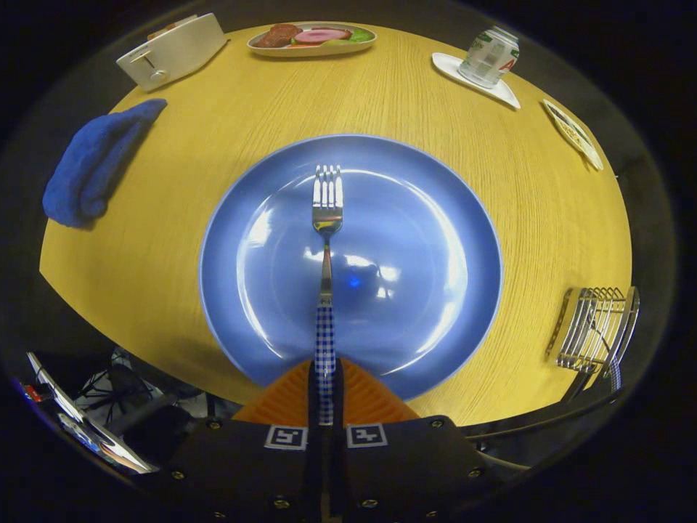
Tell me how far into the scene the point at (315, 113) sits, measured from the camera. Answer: 18.7 cm from the camera.
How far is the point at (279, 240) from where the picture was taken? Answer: Around 16.0 cm.
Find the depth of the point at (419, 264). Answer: 16.7 cm from the camera.
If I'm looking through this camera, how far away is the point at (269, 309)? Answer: 15.3 cm from the camera.
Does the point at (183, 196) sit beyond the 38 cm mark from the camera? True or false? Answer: False.
